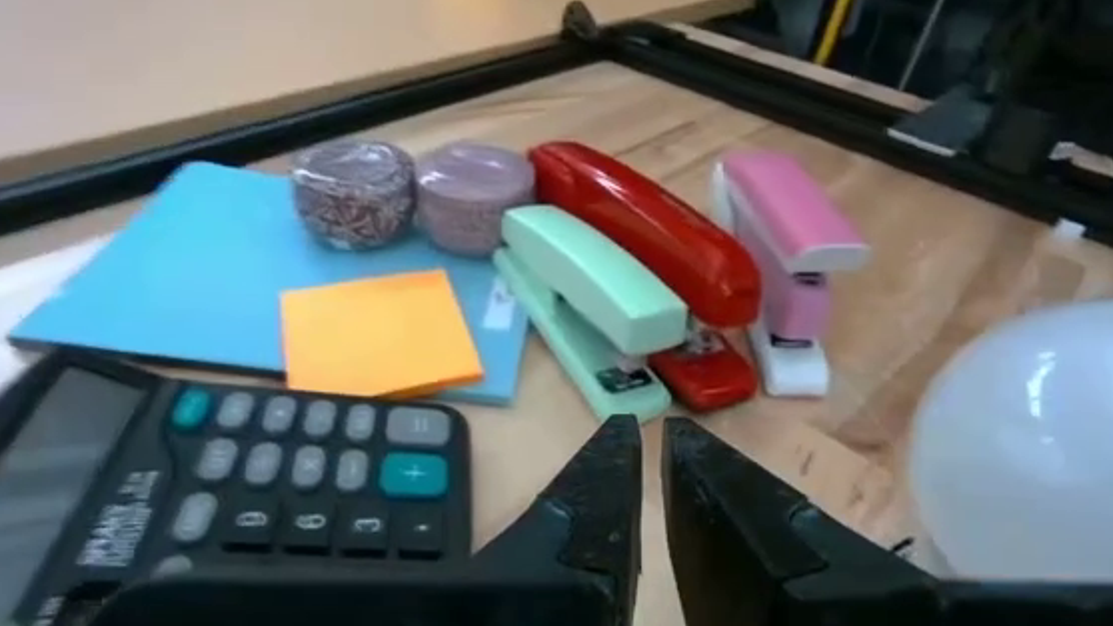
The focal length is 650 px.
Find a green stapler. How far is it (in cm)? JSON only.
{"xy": [608, 315], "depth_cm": 25.0}
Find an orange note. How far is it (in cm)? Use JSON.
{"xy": [376, 339], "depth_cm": 27.4}
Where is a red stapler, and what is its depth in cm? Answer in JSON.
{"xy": [674, 239], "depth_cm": 27.1}
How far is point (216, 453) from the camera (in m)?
0.20
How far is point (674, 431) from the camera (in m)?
0.10
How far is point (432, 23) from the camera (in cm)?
65.3
